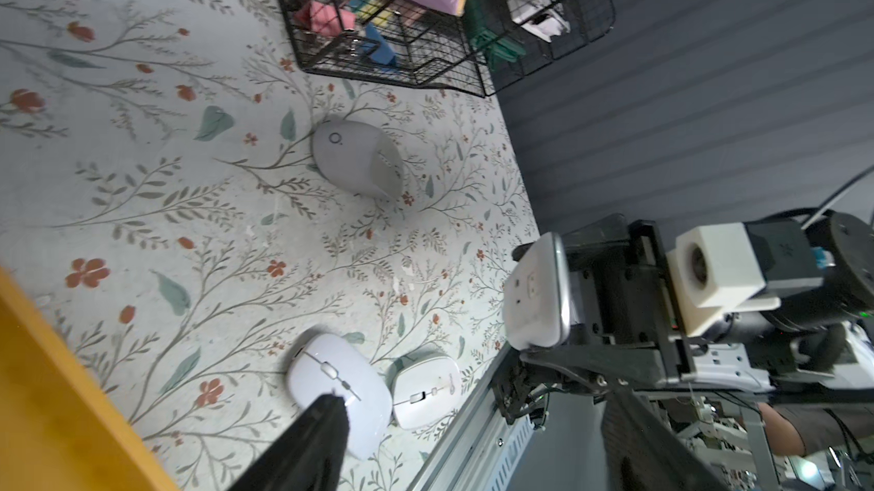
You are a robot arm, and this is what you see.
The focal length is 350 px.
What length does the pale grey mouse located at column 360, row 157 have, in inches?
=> 3.7
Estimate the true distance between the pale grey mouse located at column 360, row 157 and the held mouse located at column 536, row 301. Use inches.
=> 8.7
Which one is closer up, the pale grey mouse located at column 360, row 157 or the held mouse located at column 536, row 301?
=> held mouse
